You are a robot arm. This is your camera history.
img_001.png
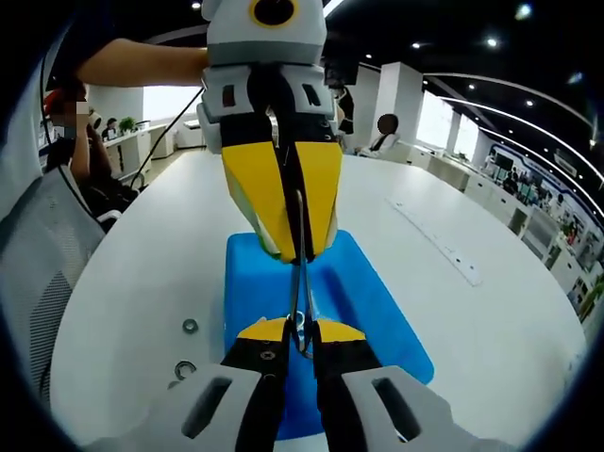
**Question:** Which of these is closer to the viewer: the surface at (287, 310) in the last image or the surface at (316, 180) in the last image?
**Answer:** The surface at (316, 180) in the last image is nearer.

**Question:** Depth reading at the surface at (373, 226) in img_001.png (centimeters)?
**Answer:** 33.3 cm or so.

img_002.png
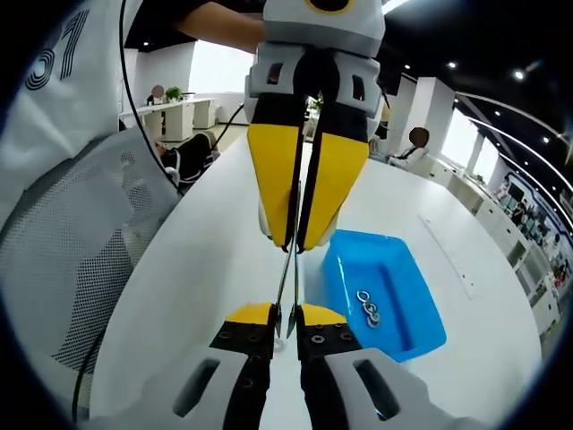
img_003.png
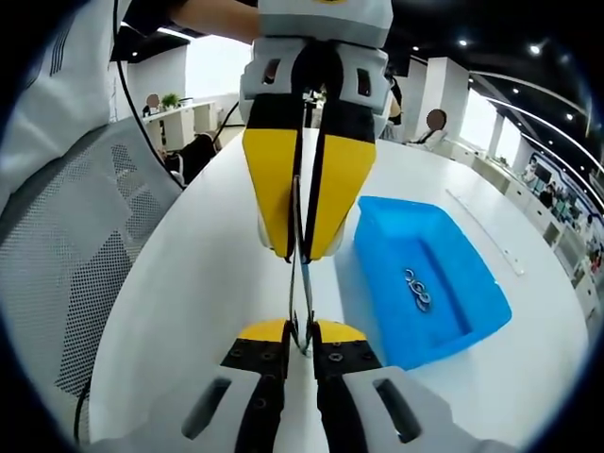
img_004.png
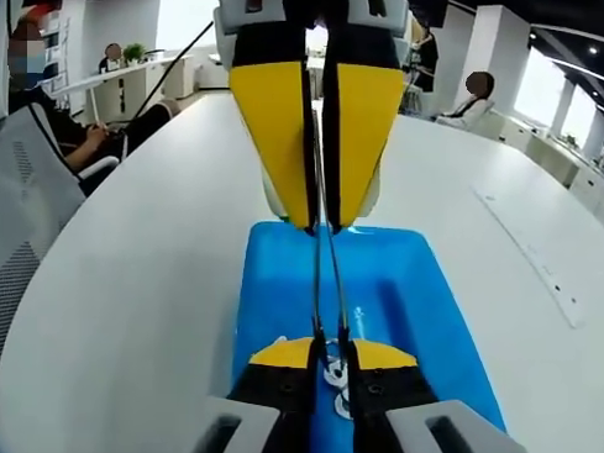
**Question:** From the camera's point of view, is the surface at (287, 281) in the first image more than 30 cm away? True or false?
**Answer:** False

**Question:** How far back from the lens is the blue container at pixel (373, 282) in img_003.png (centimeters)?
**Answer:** 16.5 cm, roughly.

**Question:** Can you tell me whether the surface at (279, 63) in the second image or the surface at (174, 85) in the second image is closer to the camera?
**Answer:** the surface at (279, 63) in the second image

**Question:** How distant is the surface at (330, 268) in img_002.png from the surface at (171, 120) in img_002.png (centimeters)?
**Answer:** Looks like 362.5 cm.

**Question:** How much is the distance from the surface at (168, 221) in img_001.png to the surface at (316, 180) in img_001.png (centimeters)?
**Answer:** It comes to 29.5 cm.

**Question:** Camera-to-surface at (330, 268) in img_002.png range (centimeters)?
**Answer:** The depth is 21.9 cm.

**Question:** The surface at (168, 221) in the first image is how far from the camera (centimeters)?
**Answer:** It's about 26.9 cm away.

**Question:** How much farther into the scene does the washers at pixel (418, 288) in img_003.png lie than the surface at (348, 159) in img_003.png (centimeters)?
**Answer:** Something like 10.3 cm.

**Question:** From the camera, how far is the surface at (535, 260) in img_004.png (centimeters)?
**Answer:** 24.2 cm from the camera.

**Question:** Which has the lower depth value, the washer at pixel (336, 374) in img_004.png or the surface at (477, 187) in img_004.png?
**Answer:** The nearer one is the washer at pixel (336, 374) in img_004.png.

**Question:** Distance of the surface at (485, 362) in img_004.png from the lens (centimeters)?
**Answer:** Its depth is about 14.5 cm.

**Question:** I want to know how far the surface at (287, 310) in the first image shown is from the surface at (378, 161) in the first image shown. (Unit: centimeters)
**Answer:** Best guess: 86.3 cm.

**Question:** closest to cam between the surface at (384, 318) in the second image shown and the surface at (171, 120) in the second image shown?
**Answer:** The closer one is the surface at (384, 318) in the second image shown.

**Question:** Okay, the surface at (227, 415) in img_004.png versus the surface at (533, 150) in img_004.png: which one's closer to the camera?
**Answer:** The surface at (227, 415) in img_004.png is nearer.

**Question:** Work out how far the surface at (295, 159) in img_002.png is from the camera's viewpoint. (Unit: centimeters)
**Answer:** 6.9 cm.

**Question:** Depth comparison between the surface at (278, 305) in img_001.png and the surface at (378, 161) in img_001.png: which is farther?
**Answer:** I'd go with the surface at (378, 161) in img_001.png.

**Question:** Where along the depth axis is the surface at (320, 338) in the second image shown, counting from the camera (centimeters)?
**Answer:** It's roughly 7.0 cm from the lens.

